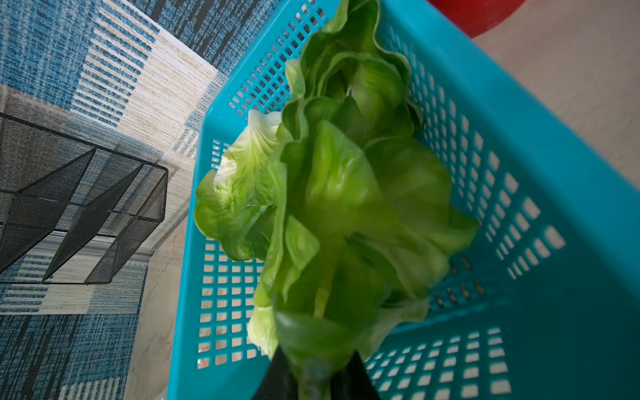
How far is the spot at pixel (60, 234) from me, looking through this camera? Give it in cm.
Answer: 55.7 cm
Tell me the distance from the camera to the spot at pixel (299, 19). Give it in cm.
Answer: 26.1 cm
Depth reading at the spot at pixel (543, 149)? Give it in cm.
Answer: 6.8 cm
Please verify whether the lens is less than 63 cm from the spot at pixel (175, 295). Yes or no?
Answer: yes
